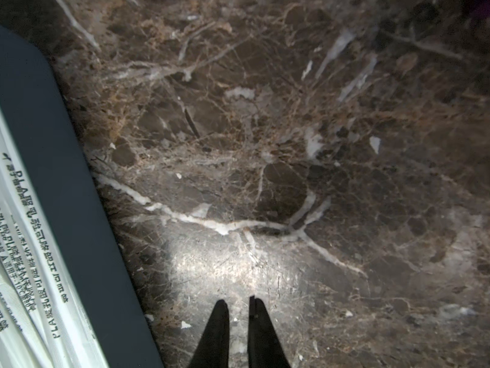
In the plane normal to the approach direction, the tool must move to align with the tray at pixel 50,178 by 3.8 inches to the left and 1.8 inches up.
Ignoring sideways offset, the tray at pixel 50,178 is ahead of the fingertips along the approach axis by 1.4 inches.
